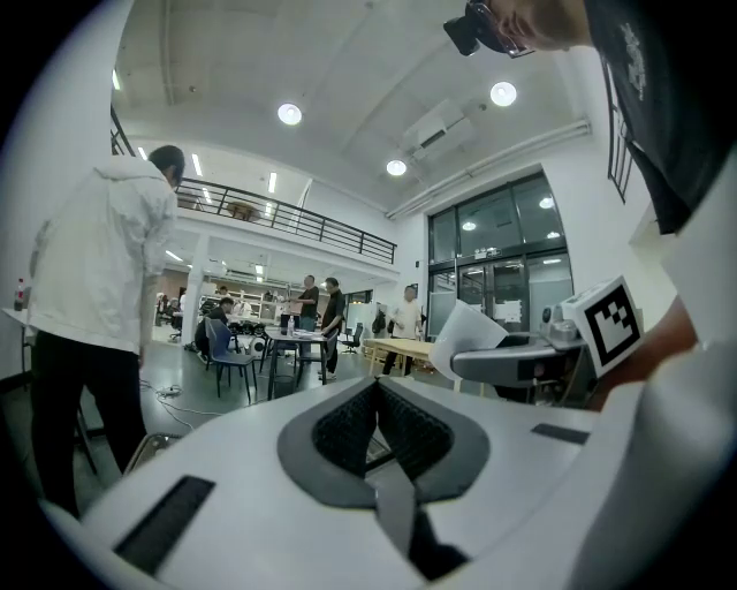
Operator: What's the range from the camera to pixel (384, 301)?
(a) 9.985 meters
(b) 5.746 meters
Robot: (b)
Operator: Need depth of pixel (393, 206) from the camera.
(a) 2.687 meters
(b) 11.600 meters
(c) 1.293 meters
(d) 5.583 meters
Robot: (d)
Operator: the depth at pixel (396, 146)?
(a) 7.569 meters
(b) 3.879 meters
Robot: (b)
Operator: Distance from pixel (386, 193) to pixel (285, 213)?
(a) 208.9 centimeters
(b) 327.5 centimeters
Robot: (b)
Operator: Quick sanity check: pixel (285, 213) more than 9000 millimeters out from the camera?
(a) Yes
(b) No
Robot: (b)
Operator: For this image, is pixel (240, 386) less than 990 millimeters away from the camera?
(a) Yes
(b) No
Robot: (b)
